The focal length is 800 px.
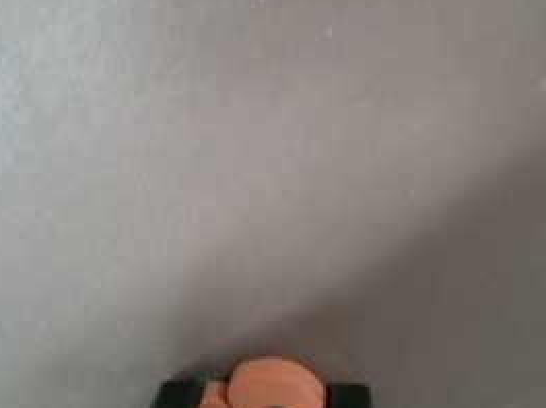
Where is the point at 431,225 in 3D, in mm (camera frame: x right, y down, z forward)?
(30, 4, 149)

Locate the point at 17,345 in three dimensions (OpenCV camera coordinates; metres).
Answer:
(-0.050, 0.028, 0.163)

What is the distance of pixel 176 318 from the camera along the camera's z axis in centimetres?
15.9

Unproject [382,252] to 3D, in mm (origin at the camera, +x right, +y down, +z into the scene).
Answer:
(21, 9, 152)

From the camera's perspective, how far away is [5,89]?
14.9 cm

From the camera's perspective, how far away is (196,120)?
0.15 meters

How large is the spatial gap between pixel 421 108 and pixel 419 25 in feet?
0.05

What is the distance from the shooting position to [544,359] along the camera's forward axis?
15.5 cm

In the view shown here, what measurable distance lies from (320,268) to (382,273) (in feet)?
0.04

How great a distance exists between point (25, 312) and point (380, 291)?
0.228ft

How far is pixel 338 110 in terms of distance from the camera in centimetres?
14.5

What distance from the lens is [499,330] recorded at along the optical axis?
15.4cm

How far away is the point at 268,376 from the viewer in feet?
0.49

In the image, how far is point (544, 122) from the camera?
0.467ft

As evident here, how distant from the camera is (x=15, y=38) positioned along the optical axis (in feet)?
0.48

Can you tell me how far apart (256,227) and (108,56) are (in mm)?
42

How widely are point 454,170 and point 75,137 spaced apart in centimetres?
7.1
